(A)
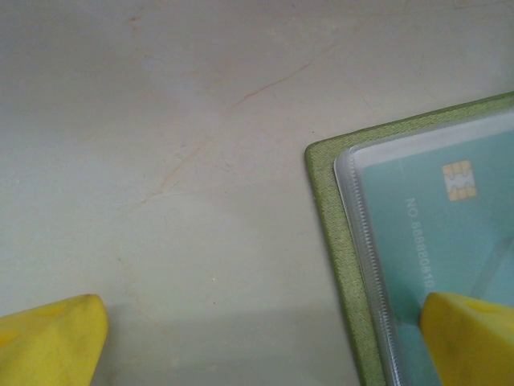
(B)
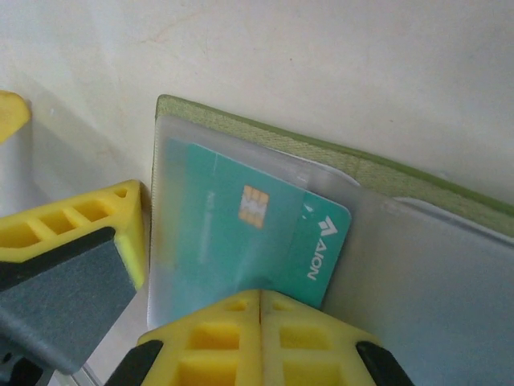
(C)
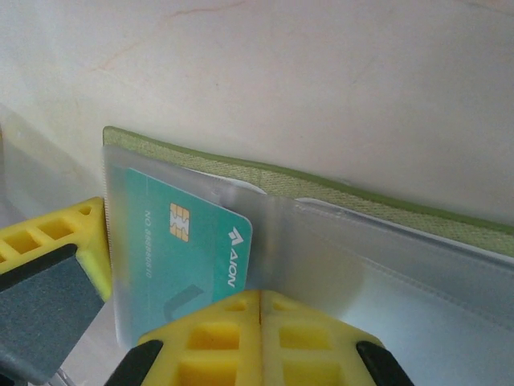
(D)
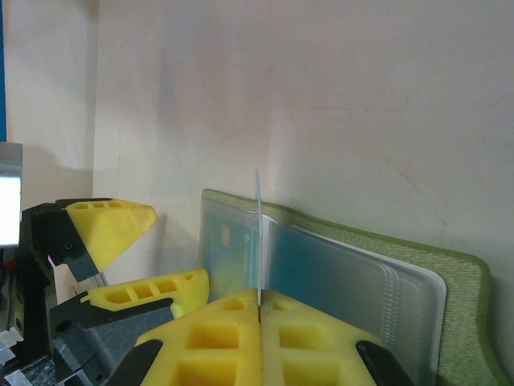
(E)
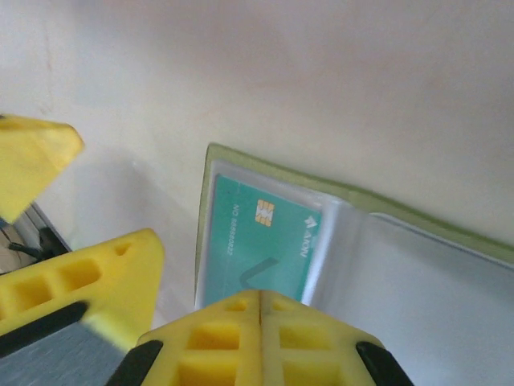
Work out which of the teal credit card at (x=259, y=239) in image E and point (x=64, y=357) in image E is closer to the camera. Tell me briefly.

Point (x=64, y=357) in image E, I think.

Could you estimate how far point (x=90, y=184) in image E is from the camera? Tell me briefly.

The depth is 11.7 inches.

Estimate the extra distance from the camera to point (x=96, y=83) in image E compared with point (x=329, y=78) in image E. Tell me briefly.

4.9 inches farther.

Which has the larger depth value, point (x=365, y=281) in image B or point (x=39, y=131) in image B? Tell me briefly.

Point (x=39, y=131) in image B is deeper.

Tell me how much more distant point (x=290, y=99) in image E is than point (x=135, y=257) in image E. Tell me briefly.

Point (x=290, y=99) in image E sits 1.4 inches further back.

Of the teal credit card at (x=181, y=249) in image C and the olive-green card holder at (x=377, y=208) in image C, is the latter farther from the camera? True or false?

false

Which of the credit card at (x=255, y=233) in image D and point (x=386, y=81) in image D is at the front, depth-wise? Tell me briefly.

Point (x=386, y=81) in image D sits closer.

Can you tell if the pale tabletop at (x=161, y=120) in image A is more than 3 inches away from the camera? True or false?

true

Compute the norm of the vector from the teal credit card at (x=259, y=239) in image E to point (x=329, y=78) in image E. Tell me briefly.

Estimated: 3.0 inches.

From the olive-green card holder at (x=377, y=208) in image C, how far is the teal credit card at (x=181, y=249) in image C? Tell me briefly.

Best guess: 2.7 inches.

